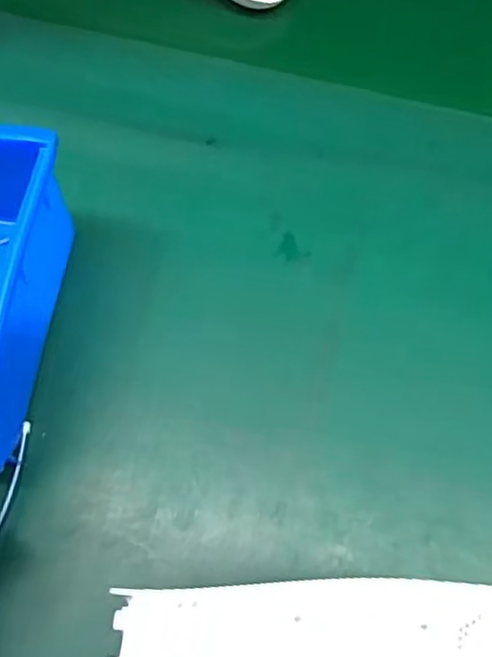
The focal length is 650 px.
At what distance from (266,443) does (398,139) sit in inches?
7.49

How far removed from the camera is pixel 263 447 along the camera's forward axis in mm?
310

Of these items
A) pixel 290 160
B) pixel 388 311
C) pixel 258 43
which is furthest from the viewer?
pixel 258 43

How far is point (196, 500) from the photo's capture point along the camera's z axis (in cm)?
30.3

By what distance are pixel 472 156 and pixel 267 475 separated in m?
0.211

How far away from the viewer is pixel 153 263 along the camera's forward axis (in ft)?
1.133

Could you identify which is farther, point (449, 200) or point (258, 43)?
point (258, 43)

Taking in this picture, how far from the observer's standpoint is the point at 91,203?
0.358 metres

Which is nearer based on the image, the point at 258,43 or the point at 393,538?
the point at 393,538

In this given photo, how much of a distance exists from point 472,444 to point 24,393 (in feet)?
0.697

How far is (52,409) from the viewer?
0.318 meters

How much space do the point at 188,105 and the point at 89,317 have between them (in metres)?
0.138

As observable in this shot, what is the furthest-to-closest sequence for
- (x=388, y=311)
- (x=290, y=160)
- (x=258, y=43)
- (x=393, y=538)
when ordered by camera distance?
(x=258, y=43)
(x=290, y=160)
(x=388, y=311)
(x=393, y=538)

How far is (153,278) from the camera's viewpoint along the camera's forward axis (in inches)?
13.48

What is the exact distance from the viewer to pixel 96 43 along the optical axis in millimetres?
395

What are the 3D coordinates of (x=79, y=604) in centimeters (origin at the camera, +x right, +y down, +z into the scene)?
(-7.1, 11.9, 28.7)

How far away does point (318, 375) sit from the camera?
32.1 cm

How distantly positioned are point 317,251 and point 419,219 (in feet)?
0.192

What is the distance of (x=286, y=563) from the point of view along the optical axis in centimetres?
29.1

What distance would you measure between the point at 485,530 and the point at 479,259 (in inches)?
5.34

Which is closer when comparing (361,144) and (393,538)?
(393,538)

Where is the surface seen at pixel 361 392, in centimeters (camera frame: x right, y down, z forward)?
(5.7, 3.1, 31.7)

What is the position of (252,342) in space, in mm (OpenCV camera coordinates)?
(4, 7, 328)
